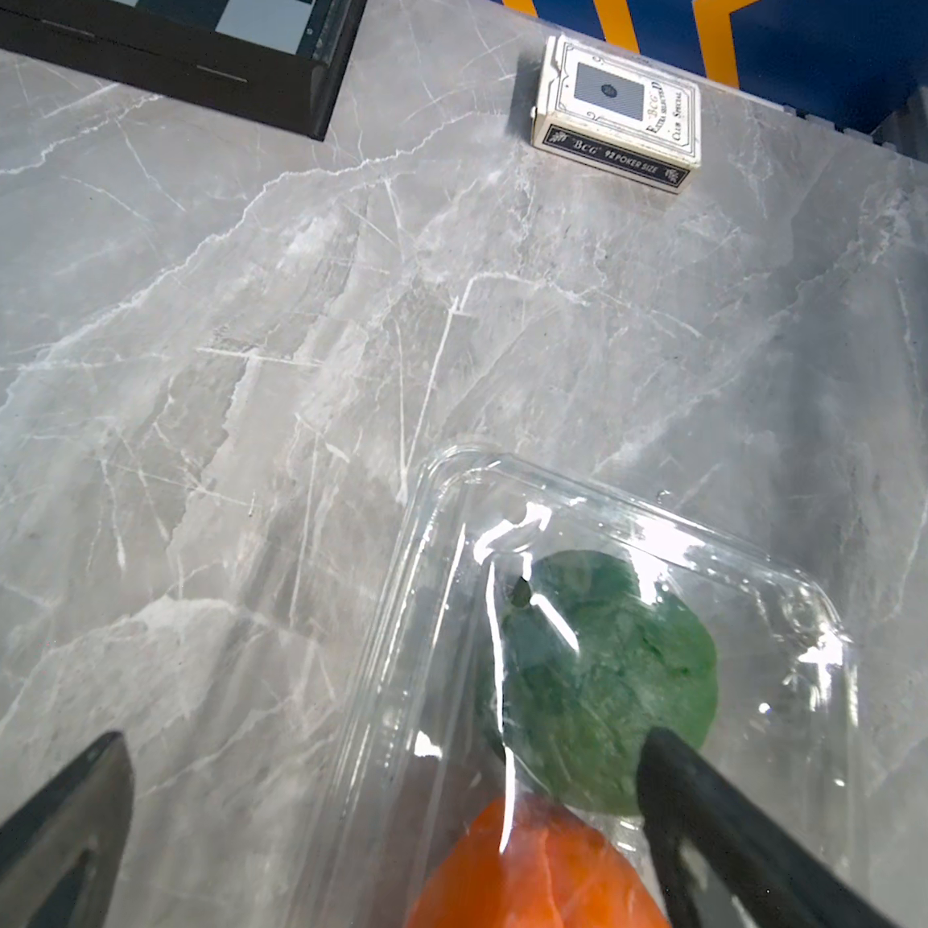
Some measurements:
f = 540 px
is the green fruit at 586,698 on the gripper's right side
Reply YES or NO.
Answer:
YES.
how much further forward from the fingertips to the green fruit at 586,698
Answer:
Around 4.7 centimeters forward.
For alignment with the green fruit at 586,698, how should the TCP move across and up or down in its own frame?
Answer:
Shift 5.6 centimeters right and 4.1 centimeters down.
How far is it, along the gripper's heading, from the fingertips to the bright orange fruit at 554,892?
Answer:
Approx. 0.9 centimeters.
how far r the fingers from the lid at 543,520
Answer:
Around 14.1 centimeters, I'd say.
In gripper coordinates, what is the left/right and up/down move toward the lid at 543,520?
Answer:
Move the gripper 6.1 centimeters right and 3.4 centimeters down.
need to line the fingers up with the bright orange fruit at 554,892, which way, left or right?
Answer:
I'm going with right.
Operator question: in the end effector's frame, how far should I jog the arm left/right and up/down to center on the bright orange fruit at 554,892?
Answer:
It's 3.9 centimeters right and 5.9 centimeters down.
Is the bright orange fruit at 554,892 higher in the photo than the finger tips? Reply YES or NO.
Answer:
NO.
